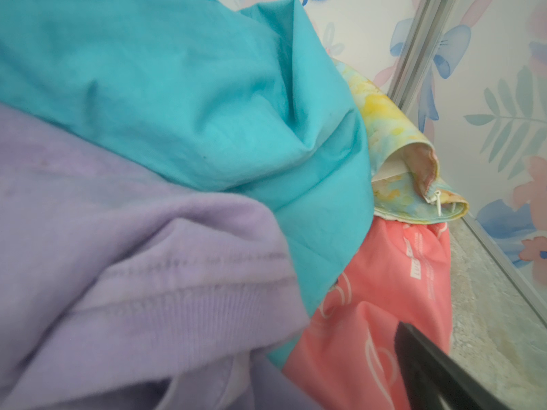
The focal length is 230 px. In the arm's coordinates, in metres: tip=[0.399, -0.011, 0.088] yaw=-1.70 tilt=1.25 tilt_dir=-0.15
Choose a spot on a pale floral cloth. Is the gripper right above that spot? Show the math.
Pale floral cloth: pixel (403, 178)
Spot straight below the gripper: (281, 358)
Gap right in the picture ≈ 0.096 m
Gap up in the picture ≈ 0.113 m
Picture right, in the arm's axes = (cos(yaw), sin(yaw)) = (cos(-1.70), sin(-1.70)) = (-0.129, -0.992)
Picture up, in the arm's axes = (-sin(yaw), cos(yaw)) = (0.992, -0.129)
Move = gap right × picture right + gap up × picture up = 0.096 × (-0.129, -0.992) + 0.113 × (0.992, -0.129) = (0.100, -0.110) m
Goal = tip + move = (0.399, -0.011) + (0.100, -0.110) = (0.499, -0.121) m
Distance to move = √(0.100² + (-0.110)²) = 0.149 m
Lined up (within 0.02 m)? 0.149 ≥ 0.02, so no
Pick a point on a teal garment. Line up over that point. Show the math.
Teal garment: pixel (189, 106)
Spot straight below the gripper: (281, 358)
Gap right in the picture ≈ -0.038 m
Gap up in the picture ≈ 0.053 m
Picture right, in the arm's axes = (cos(yaw), sin(yaw)) = (cos(-1.70), sin(-1.70)) = (-0.129, -0.992)
Picture up, in the arm's axes = (-sin(yaw), cos(yaw)) = (0.992, -0.129)
Move = gap right × picture right + gap up × picture up = -0.038 × (-0.129, -0.992) + 0.053 × (0.992, -0.129) = (0.057, 0.031) m
Goal = tip + move = (0.399, -0.011) + (0.057, 0.031) = (0.456, 0.020) m
Distance to move = √(0.057² + 0.031²) = 0.065 m
Lined up already (within 0.02 m)? 0.065 ≥ 0.02, so no
